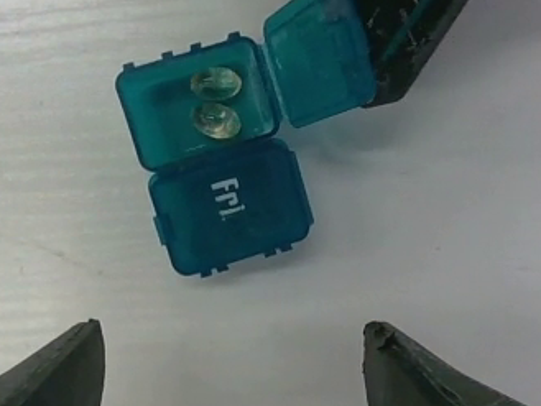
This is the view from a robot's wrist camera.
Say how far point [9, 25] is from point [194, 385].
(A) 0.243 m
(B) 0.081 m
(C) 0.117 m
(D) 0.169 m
(C) 0.117 m
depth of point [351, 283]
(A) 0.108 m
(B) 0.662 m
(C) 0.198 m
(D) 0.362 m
(C) 0.198 m
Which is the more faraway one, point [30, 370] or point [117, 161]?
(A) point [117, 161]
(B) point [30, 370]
(A) point [117, 161]
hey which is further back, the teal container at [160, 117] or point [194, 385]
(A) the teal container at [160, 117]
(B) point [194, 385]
(B) point [194, 385]
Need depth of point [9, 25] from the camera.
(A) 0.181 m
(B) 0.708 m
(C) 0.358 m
(A) 0.181 m
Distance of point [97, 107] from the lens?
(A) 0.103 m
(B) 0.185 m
(B) 0.185 m
